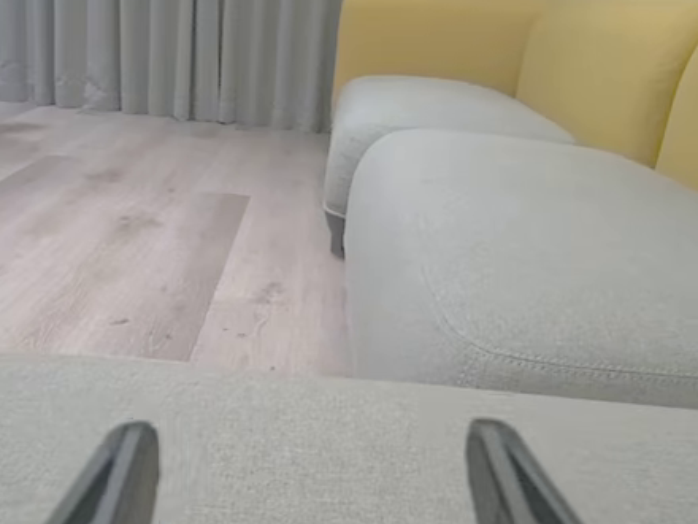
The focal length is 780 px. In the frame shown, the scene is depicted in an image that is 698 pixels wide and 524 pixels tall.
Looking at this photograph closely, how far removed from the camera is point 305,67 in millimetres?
3742

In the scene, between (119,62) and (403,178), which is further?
(119,62)

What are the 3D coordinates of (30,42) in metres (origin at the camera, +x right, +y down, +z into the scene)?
(-1.445, -0.989, 3.625)

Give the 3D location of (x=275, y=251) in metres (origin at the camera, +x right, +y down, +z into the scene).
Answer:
(-0.183, -0.023, 1.924)

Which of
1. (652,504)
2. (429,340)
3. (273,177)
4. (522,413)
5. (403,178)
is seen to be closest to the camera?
(652,504)

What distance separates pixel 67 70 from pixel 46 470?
3669 mm

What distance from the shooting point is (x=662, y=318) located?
678 millimetres

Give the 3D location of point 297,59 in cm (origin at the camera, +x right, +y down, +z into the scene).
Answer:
(-24.3, -91.1, 372.7)

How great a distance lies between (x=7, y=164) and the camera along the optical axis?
2.481 metres

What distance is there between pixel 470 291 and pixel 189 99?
3.233 metres

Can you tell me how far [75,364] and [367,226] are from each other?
809 millimetres

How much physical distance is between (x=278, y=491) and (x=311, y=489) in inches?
0.57

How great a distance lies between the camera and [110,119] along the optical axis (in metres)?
3.451

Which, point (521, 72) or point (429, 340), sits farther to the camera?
point (521, 72)

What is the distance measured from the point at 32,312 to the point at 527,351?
1066mm

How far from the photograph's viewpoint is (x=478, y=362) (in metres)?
0.631

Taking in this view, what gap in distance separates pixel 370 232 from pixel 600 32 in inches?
49.26

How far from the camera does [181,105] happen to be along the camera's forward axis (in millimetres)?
3745

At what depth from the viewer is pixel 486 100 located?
2341mm

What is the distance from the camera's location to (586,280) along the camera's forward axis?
2.416 feet

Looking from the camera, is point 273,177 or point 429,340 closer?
point 429,340

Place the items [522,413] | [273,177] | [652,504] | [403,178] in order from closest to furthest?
[652,504] → [522,413] → [403,178] → [273,177]

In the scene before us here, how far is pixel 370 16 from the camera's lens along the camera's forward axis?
304.0 centimetres
